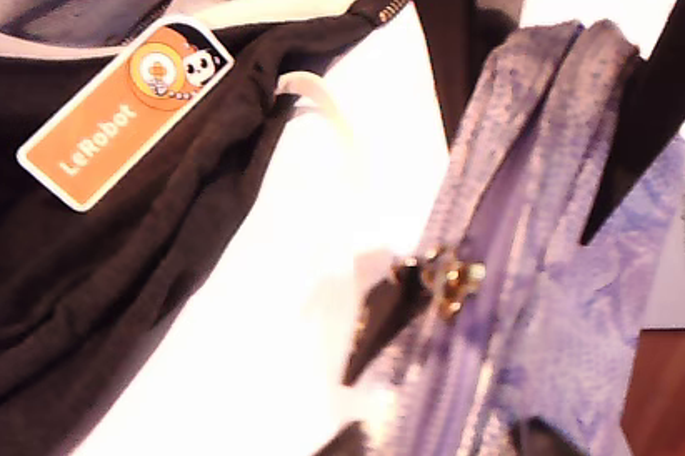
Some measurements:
How long is the orange tag (centimeters)? A rough figure will do. Just the number.
10
Find the distance between the orange tag and the camera. Give it in centimeters. A rough figure will do. Just the number.
34
how far apart the zipper seen at (464, 277) and the orange tag seen at (160, 77)
Give it in centimeters. A rough figure will do. Just the number.
26
